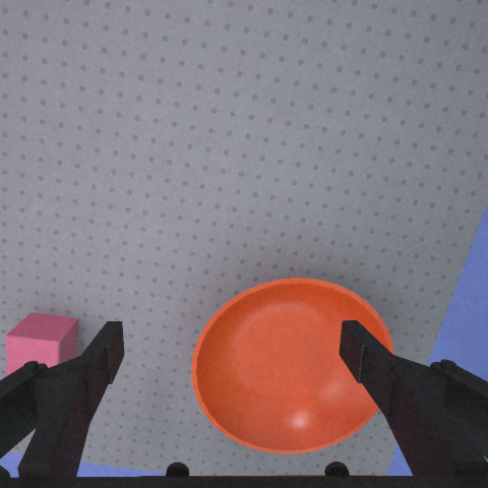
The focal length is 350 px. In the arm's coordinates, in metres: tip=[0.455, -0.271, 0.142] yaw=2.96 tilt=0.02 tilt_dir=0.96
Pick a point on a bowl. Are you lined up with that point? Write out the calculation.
Bowl: pixel (284, 366)
Where the gripper would land: (226, 281)
Offset right in the picture ≈ 0.039 m
Offset up in the picture ≈ -0.060 m
Picture right, in the arm's axes = (cos(yaw), sin(yaw)) = (cos(2.96), sin(2.96)) = (-0.984, 0.181)
Picture up, in the arm's axes = (-sin(yaw), cos(yaw)) = (-0.181, -0.984)
Move = offset right × picture right + offset up × picture up = 0.039 × (-0.984, 0.181) + (-0.060) × (-0.181, -0.984) = (-0.028, 0.066) m
New position = tip + move = (0.455, -0.271) + (-0.028, 0.066) = (0.427, -0.205) m
Length of the move = √((-0.028)² + 0.066²) = 0.072 m
Lined up (within 0.02 m)? 0.072 ≥ 0.02, so no
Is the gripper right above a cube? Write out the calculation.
Cube: pixel (42, 341)
Where the gripper would land: (226, 281)
Offset right in the picture ≈ -0.109 m
Offset up in the picture ≈ -0.025 m
Picture right, in the arm's axes = (cos(yaw), sin(yaw)) = (cos(2.96), sin(2.96)) = (-0.984, 0.181)
Picture up, in the arm's axes = (-sin(yaw), cos(yaw)) = (-0.181, -0.984)
Move = offset right × picture right + offset up × picture up = -0.109 × (-0.984, 0.181) + (-0.025) × (-0.181, -0.984) = (0.112, 0.005) m
New position = tip + move = (0.455, -0.271) + (0.112, 0.005) = (0.567, -0.266) m
Length of the move = √(0.112² + 0.005²) = 0.112 m
Lined up (within 0.02 m)? 0.112 ≥ 0.02, so no
